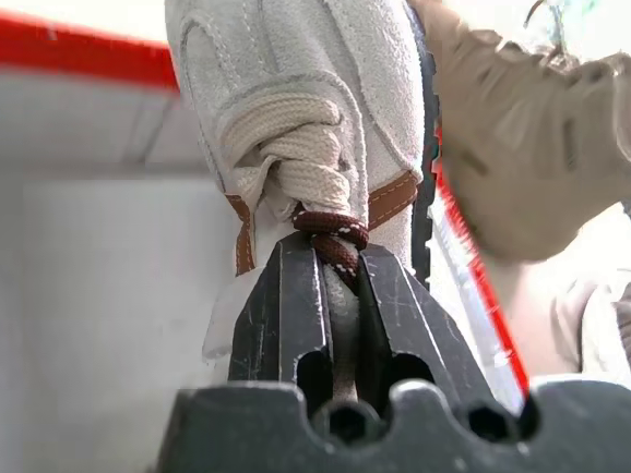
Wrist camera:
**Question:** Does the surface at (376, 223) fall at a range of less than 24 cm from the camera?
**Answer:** Yes

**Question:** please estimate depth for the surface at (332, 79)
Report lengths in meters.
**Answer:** 0.094

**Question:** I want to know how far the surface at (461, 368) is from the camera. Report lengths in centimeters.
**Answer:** 6.3

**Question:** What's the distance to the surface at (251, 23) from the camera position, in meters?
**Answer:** 0.095

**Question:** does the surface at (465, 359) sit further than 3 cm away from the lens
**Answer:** Yes

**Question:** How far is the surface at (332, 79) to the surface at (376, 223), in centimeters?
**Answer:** 3.4

